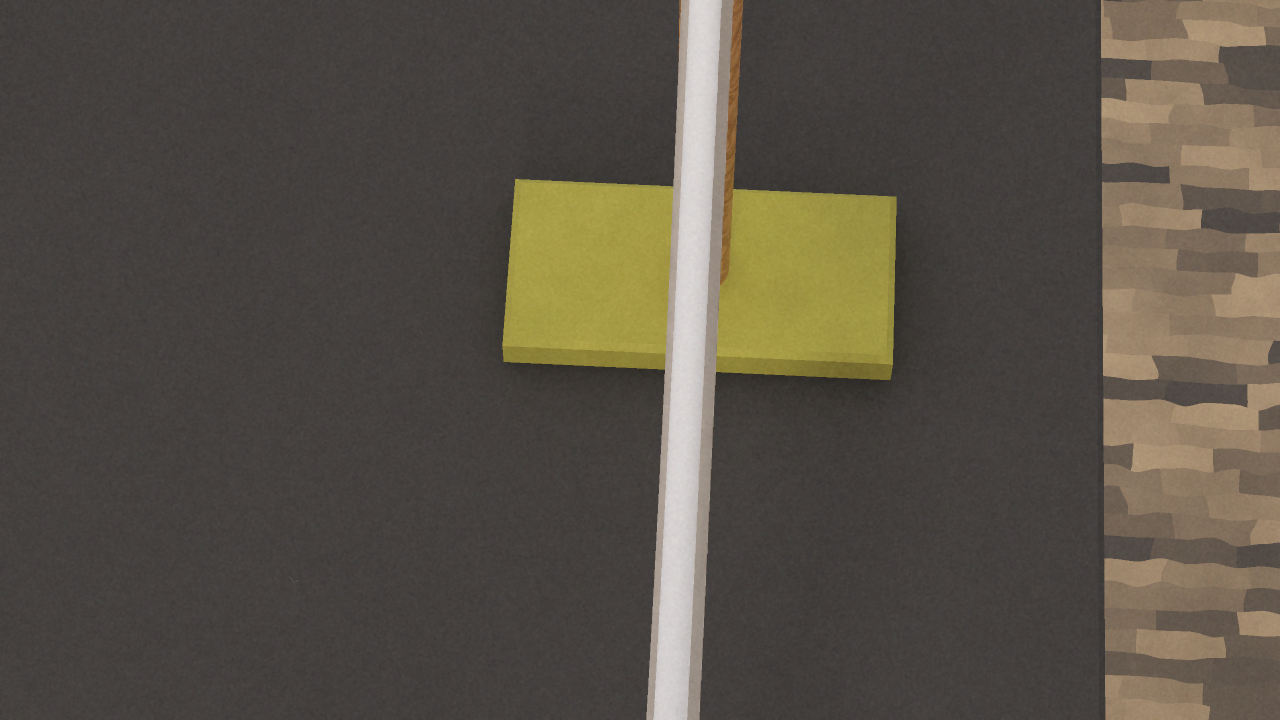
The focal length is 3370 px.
So how far away from us is point [935, 110] in this picture, in mm? Answer in a sentence. Point [935, 110] sits about 1036 mm away.
How far is point [886, 212] from where the picture was taken, in mm? Answer in a sentence. I'd say 1004 mm.
depth from camera for point [766, 230]
Answer in mm. Tell me briefly. Somewhere near 1001 mm.
distance from camera to point [670, 30], in mm? Answer in a sentence. The depth is 1048 mm.
Tell me the distance between the camera and point [573, 243]. Answer in mm. Answer in a sentence. I'd say 1000 mm.
What is the Euclidean distance between point [72, 101] and point [935, 110], in mm? Tell me briefly. Straight line: 266 mm.
